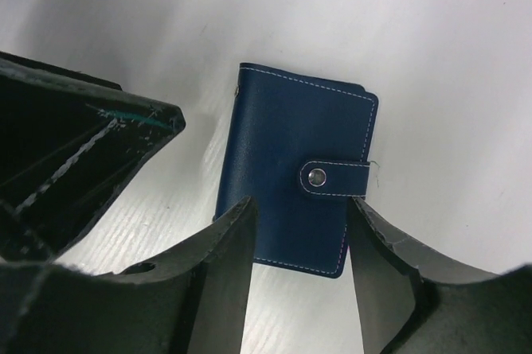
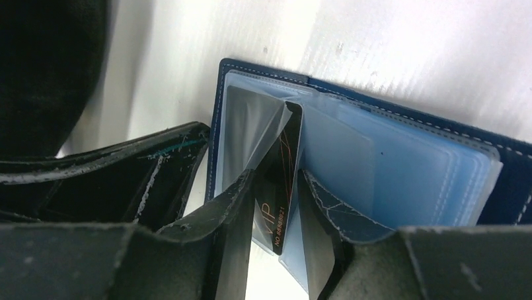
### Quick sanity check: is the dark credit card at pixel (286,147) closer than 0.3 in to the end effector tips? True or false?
false

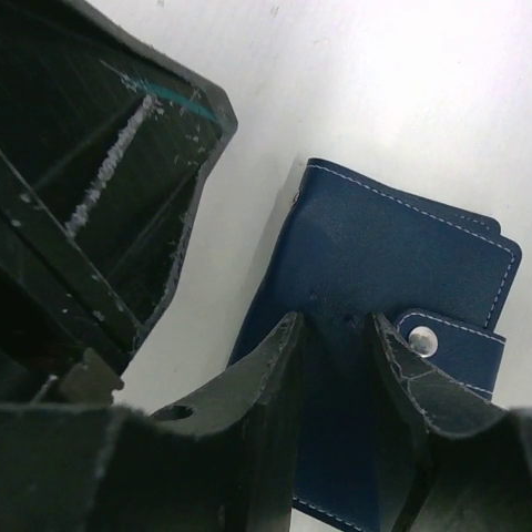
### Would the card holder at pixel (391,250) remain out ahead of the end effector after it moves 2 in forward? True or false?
false

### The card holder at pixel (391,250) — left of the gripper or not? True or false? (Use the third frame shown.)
false

